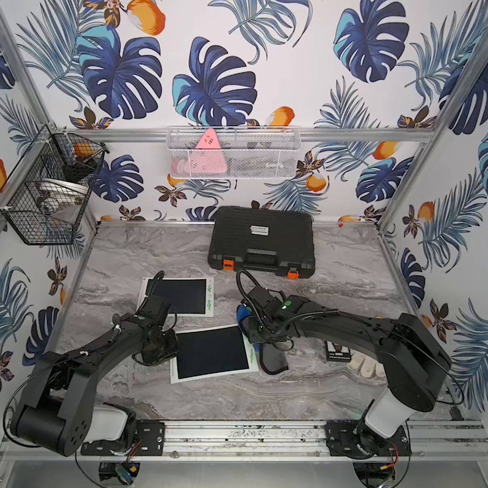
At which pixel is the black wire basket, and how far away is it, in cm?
(46, 201), 84.7 cm
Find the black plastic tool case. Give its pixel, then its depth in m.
(253, 239), 1.109 m
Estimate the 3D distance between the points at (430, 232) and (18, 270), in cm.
125.6
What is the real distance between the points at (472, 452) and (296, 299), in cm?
60.0
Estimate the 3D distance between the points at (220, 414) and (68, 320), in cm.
58.0
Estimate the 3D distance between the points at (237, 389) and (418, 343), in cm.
49.2
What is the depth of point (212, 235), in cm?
112.2
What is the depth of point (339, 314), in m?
0.563
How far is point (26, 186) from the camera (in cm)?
79.2
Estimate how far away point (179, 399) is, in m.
0.826
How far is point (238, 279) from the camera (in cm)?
72.7
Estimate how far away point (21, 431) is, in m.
0.434
